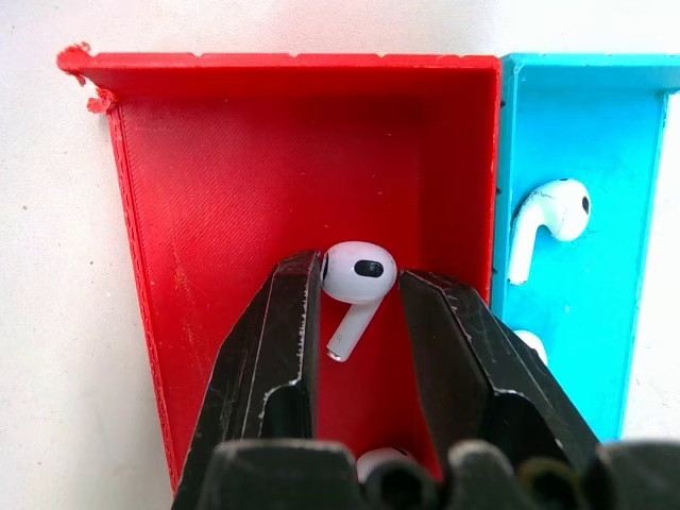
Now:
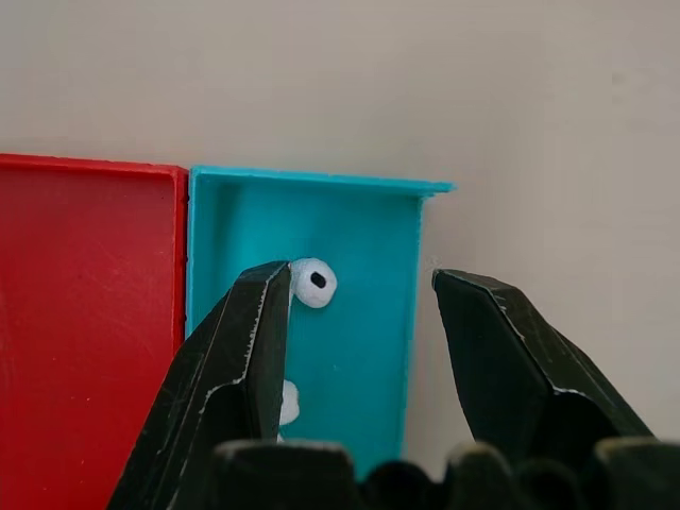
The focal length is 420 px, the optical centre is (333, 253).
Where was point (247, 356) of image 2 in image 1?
on the gripper
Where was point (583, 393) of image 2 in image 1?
on the gripper
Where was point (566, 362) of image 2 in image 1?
on the gripper
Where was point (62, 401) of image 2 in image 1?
hidden
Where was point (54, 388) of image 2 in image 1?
hidden
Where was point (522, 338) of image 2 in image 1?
on the gripper
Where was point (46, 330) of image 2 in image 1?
hidden
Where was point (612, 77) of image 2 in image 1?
out of view
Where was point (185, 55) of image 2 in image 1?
out of view
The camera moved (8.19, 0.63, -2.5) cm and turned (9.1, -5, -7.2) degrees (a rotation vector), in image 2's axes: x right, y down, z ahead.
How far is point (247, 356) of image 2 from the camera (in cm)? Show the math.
In image 1: it moves with the camera, so can't triangulate
Depth by eye: about 6.2 cm
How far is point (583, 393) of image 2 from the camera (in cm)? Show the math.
In image 1: it moves with the camera, so can't triangulate
Depth by eye: about 5.9 cm
